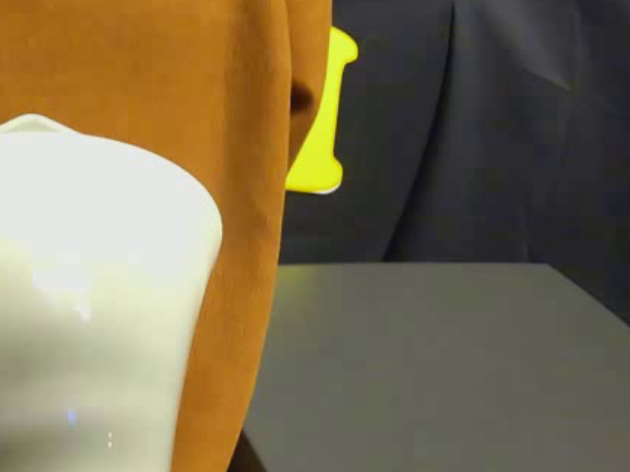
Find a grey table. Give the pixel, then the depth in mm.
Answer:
(468,428), 233 mm

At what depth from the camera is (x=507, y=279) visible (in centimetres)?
46.8

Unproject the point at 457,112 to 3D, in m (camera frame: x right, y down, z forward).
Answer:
(0.323, -0.298, 0.965)

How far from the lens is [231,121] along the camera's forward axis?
14.3 cm

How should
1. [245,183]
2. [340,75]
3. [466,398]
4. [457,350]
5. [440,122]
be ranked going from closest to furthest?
1. [245,183]
2. [466,398]
3. [457,350]
4. [340,75]
5. [440,122]

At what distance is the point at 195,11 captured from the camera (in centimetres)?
12.7

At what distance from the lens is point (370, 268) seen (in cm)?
37.0

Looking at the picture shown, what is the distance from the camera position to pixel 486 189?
97.5cm

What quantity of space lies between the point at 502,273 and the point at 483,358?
0.20m

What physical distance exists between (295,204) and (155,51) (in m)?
0.71

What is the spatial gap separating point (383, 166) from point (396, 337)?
2.293 ft

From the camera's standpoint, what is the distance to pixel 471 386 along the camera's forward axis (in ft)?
0.88

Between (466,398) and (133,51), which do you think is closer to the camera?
(133,51)

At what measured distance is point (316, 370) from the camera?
23.5 cm

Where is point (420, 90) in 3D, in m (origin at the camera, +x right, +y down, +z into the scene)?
(0.240, -0.332, 0.930)

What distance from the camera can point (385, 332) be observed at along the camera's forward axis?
11.36 inches

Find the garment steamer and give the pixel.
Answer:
(29, 323)

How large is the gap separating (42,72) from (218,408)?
0.13 m
